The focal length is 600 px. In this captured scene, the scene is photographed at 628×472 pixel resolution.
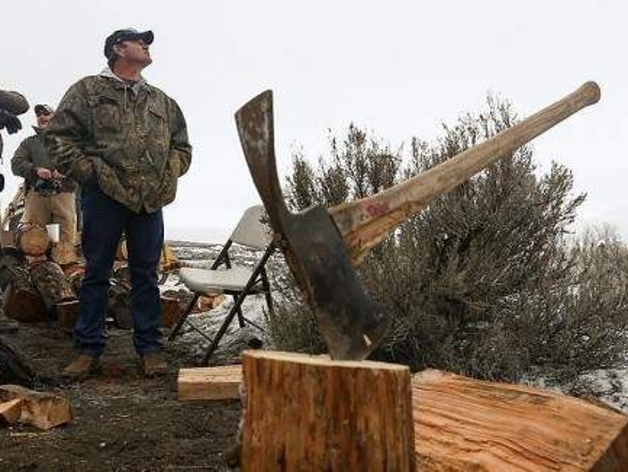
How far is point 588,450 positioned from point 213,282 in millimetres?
3331

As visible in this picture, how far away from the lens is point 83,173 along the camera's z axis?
3.65 meters

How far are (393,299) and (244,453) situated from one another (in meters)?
2.09

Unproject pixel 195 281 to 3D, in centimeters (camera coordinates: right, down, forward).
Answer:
(-90, 34, 454)

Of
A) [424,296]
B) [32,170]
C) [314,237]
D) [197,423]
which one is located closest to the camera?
[314,237]

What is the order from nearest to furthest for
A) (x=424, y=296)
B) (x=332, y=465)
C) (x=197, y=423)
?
(x=332, y=465) → (x=197, y=423) → (x=424, y=296)

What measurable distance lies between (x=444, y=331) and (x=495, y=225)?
78 centimetres

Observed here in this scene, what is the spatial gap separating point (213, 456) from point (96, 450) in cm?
51

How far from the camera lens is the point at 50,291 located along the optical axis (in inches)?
223

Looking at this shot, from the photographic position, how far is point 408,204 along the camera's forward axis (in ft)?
6.82

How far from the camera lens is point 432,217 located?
3907 mm

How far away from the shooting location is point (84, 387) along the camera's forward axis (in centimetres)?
367

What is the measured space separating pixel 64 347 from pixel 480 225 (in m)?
3.38

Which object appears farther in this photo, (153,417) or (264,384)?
(153,417)

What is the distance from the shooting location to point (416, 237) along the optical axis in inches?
154

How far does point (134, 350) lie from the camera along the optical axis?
15.7 feet

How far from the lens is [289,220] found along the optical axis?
171 cm

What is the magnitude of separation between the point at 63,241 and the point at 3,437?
4.68 metres

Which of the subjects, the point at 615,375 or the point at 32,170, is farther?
the point at 32,170

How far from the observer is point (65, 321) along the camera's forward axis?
5385 mm

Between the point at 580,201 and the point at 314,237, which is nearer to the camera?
the point at 314,237

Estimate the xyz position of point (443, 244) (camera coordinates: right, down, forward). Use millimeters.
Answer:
(833, 56, 3958)

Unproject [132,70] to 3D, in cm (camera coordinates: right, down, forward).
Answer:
(-120, -110, 396)
